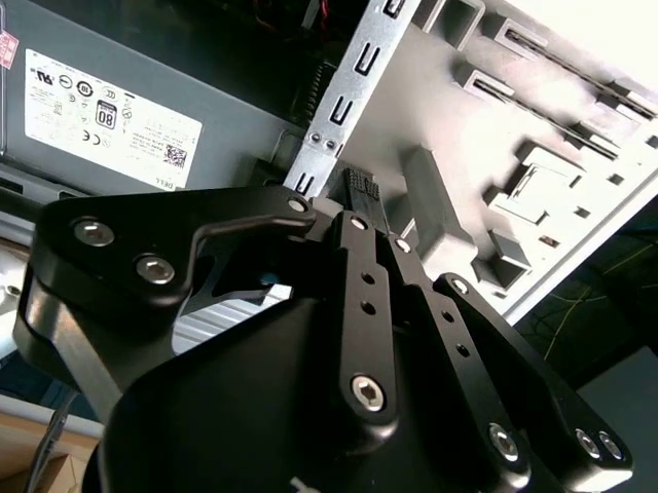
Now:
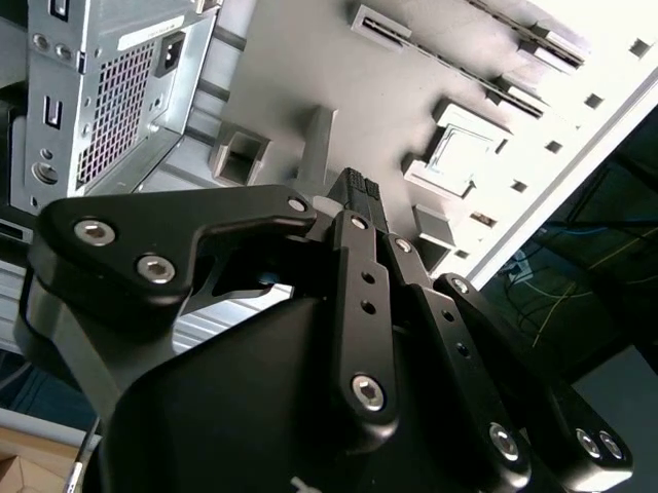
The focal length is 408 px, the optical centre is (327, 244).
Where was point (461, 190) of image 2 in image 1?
[535, 218]
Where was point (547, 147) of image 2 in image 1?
[610, 179]
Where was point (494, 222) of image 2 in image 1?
[557, 243]
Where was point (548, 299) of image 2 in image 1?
[564, 303]
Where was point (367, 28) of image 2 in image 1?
[477, 88]
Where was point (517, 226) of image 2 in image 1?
[577, 248]
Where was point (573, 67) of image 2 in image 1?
[647, 119]
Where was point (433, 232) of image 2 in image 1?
[511, 254]
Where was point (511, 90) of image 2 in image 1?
[592, 138]
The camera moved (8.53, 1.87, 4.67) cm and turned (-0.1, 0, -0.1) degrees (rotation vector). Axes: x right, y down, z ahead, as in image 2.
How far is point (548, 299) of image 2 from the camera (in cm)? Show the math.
Same point in image 1: (564, 303)
Lens distortion: small
Corrected for the turn = (564, 303) rotated by (0.1, 0, 0.1) degrees = (564, 303)
Parallax in x = 564 - 548 = 16 px
Pixels from centre = 564 - 327 = 237 px
Depth = (focal length * move right - pixels from centre * move ahead) / parallax = (408 * 8.53 - 237 * 4.67) / 16 = (3480.24 - 1106.79) / 16 = 2373.45 / 16 = 148.3 cm
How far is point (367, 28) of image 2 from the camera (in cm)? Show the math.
Same point in image 1: (477, 88)
Lens distortion: small
Corrected for the turn = (477, 88) rotated by (0.1, 0, 0.1) degrees = (477, 87)
Parallax in x = 477 - 367 = 110 px
Pixels from centre = 477 - 327 = 150 px
Depth = (focal length * move right - pixels from centre * move ahead) / parallax = (408 * 8.53 - 150 * 4.67) / 110 = (3480.24 - 700.5) / 110 = 2779.74 / 110 = 25.3 cm
